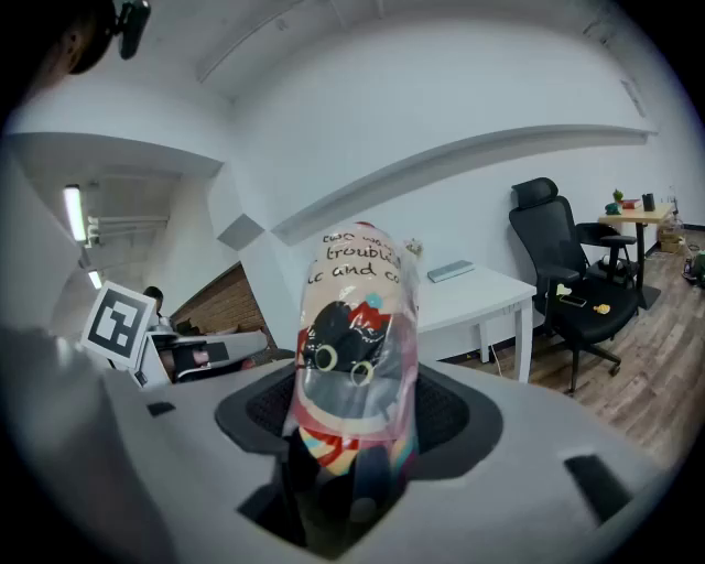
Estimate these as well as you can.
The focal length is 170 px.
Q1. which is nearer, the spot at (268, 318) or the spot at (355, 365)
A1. spot at (355, 365)

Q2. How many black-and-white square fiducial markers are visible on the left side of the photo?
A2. One marker

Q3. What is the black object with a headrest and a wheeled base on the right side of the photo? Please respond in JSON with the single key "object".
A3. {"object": "office chair"}

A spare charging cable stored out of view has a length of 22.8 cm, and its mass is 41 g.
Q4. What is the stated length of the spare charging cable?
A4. 22.8 cm

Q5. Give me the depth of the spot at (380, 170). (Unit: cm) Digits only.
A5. 88.2

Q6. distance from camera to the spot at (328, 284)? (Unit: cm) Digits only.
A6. 8.7

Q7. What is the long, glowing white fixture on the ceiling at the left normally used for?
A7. It is normally used to illuminate the room.

